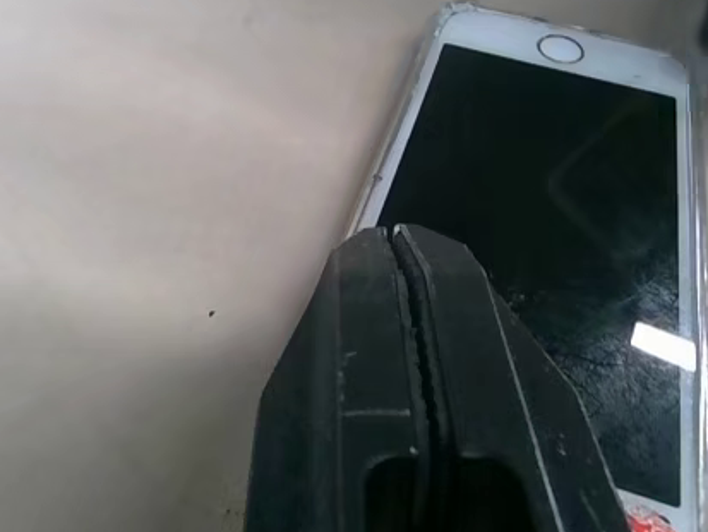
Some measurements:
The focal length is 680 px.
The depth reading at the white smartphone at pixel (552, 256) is 117 mm.
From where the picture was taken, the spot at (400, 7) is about 164 mm away.
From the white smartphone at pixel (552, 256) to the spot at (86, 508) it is 82 mm.
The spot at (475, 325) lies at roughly 70 mm from the camera.
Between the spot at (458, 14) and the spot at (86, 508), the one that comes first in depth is the spot at (86, 508).
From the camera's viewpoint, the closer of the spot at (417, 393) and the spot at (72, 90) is the spot at (417, 393).
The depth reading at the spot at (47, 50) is 141 mm.
